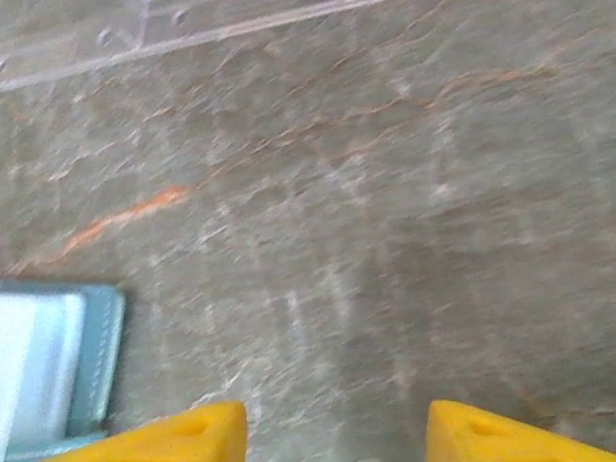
Could you estimate how far the spot at 520,111 is from the camera?
Somewhere near 12.5 cm.

Need depth of the spot at 121,90 from the camera.
I'd estimate 19.5 cm.

distance from camera to the spot at 561,65?
About 12.3 cm from the camera.

